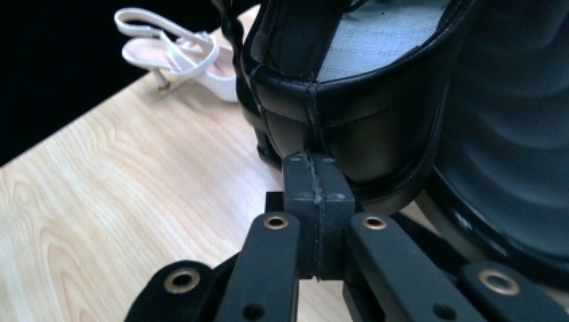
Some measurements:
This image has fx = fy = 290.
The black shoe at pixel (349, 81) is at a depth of 3.5 inches.
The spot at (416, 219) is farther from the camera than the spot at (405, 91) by 6.1 inches.
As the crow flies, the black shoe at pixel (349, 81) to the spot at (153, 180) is 11.7 inches.
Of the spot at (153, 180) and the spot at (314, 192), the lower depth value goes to the spot at (314, 192).
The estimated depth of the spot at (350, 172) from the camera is 5.2 inches.
